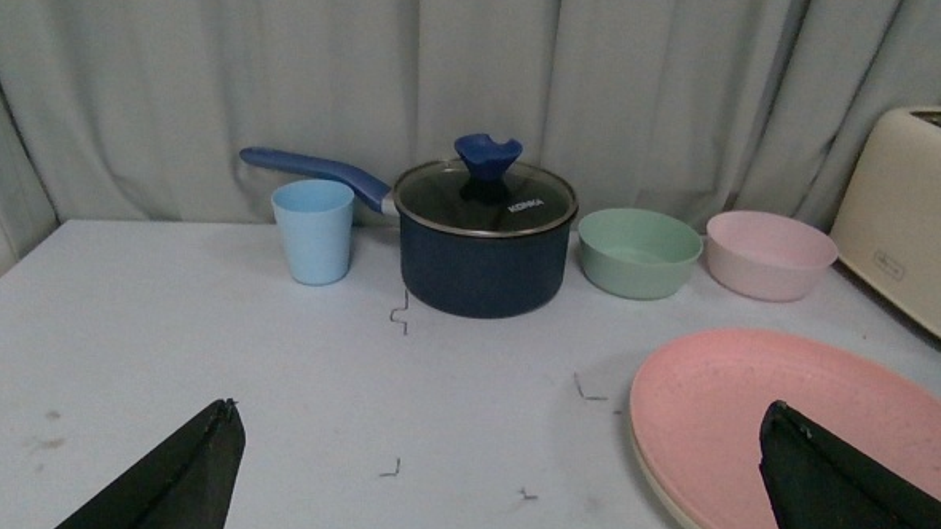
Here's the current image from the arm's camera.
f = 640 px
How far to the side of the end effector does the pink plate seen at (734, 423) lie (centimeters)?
20.8 cm to the right
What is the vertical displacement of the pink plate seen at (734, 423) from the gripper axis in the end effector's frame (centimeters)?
24.9 cm down
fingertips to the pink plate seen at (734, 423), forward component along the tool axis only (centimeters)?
25.8 cm
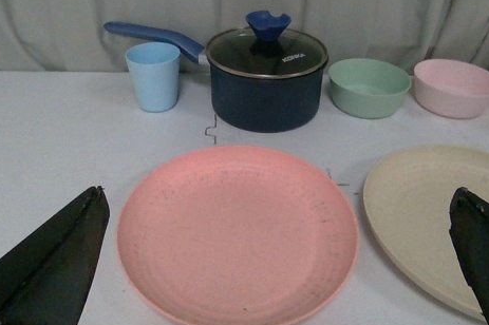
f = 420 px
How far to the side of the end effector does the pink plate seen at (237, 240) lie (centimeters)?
0.3 cm to the left
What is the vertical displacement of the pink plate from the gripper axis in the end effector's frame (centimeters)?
25.9 cm down
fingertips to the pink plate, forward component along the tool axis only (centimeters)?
21.7 cm
